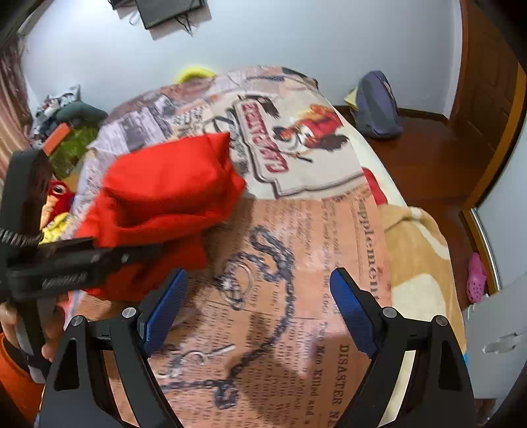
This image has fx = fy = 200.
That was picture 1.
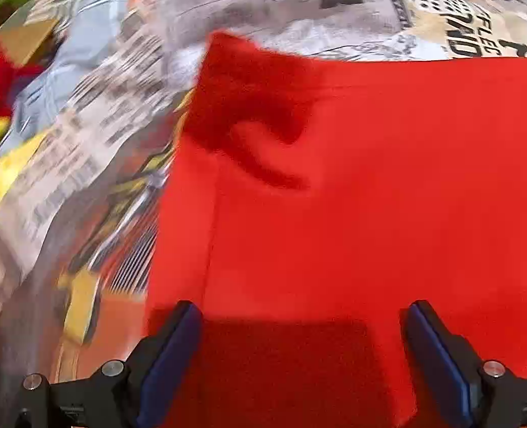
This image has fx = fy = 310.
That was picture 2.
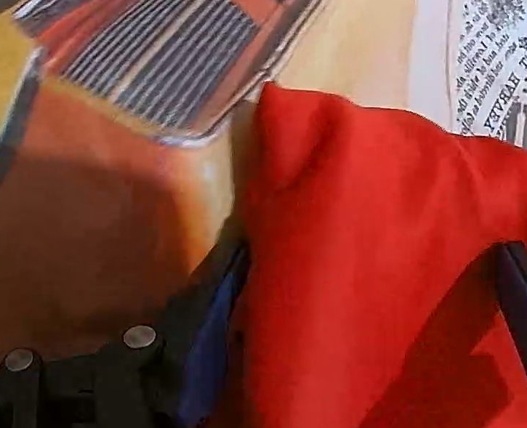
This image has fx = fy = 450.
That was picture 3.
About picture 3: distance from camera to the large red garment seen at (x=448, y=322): 101 mm
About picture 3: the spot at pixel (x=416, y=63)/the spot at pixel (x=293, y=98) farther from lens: the spot at pixel (x=416, y=63)
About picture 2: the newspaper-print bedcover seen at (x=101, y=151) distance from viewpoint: 210 mm
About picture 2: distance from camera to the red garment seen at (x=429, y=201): 130 mm
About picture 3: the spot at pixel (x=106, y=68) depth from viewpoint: 109 mm
